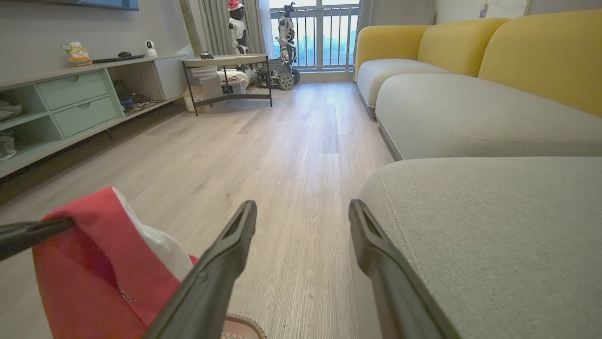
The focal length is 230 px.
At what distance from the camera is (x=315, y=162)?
127.6 cm

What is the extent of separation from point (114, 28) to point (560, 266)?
109.81 inches

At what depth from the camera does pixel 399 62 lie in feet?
6.594

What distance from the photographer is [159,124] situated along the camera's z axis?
6.791 ft

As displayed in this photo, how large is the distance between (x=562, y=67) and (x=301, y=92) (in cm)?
244.8

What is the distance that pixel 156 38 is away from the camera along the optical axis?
236.4cm

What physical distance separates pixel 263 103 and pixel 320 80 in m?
1.472

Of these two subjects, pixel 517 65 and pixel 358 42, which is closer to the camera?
pixel 517 65

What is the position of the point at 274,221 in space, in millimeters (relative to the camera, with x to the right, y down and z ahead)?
(-97, 190, 873)

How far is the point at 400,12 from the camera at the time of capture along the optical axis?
2967 mm

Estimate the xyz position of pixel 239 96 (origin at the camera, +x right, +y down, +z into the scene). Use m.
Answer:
(-0.643, -0.772, 2.455)

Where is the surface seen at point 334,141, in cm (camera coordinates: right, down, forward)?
(21.9, -17.9, 150.5)

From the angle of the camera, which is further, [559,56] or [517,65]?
[517,65]

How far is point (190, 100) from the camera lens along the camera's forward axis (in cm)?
225.1

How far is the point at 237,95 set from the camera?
8.116 ft

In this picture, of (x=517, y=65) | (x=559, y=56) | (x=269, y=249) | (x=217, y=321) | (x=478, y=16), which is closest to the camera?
(x=217, y=321)

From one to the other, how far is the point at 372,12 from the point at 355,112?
1.981 metres

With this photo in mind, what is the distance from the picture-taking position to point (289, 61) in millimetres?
3184

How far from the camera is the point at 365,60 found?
8.892 ft

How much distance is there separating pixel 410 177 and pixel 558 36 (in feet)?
3.738

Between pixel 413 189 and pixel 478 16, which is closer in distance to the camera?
pixel 413 189

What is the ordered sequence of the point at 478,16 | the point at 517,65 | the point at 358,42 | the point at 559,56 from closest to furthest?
the point at 559,56 → the point at 517,65 → the point at 478,16 → the point at 358,42

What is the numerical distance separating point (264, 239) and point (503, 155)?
729mm
